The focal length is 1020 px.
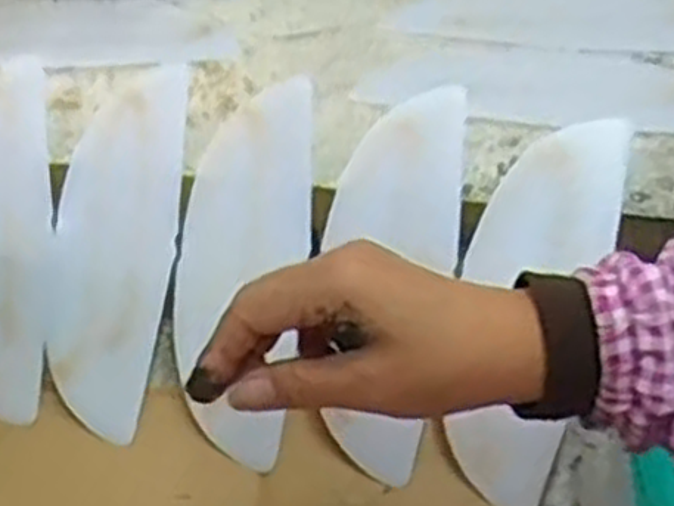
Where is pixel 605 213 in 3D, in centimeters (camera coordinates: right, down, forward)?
(14.3, -2.1, 56.8)

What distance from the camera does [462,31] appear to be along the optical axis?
682 millimetres

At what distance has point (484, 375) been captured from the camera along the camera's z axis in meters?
0.39

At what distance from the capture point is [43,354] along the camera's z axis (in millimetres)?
562

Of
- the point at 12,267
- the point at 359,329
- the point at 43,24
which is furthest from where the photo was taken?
the point at 43,24

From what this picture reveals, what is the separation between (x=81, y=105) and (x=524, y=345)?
0.36m

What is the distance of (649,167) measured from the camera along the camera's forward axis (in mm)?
580

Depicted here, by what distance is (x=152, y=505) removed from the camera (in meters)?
0.52

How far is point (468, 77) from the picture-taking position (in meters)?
0.65

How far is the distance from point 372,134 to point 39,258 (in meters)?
0.20

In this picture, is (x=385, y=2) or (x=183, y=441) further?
(x=385, y=2)

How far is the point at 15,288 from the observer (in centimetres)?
57.6

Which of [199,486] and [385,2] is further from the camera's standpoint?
[385,2]

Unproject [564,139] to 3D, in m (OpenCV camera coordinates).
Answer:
(0.127, -0.064, 0.594)

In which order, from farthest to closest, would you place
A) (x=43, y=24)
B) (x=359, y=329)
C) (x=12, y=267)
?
(x=43, y=24) > (x=12, y=267) > (x=359, y=329)

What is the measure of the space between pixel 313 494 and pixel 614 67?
33.1 cm

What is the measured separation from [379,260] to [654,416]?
0.12m

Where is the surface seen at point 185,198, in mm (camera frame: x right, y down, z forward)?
(-88, -32, 591)

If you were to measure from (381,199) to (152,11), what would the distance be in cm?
24.3

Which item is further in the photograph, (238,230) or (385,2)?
(385,2)

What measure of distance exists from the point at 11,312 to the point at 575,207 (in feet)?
1.05

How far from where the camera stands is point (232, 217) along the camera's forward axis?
0.58 m

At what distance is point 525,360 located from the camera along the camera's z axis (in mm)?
389
